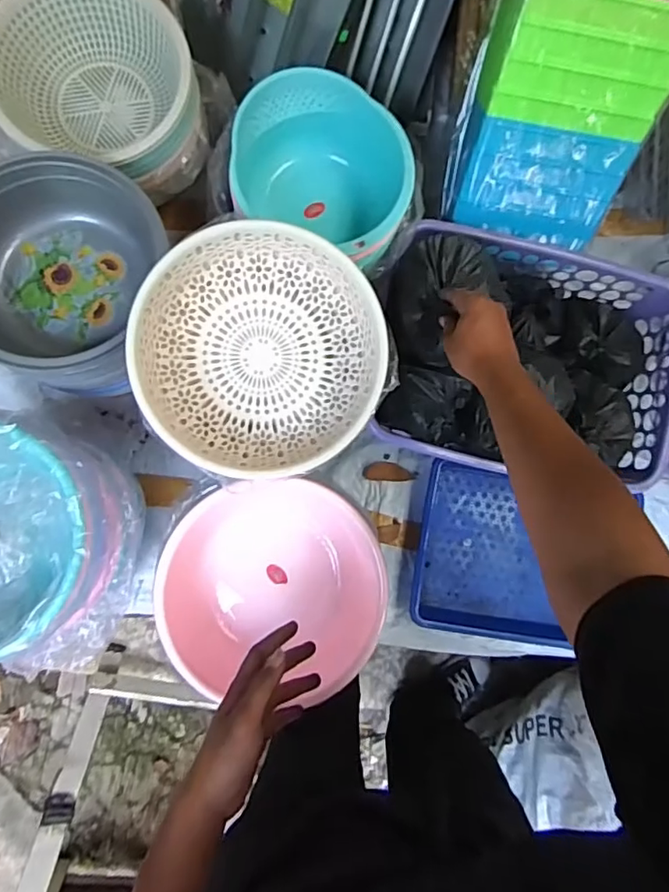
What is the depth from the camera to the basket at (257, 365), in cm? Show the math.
Edges: (125, 349), (389, 350)
Physical size across the line of sight ≈ 28.0 cm
Apparent size = √((389 − 125)² + (350 − 349)²) = 264 px
Focal length ≈ 550 px
Depth = focal length × physical size ÷ apparent size = 550 × 28.0 ÷ 264 = 58.3 cm
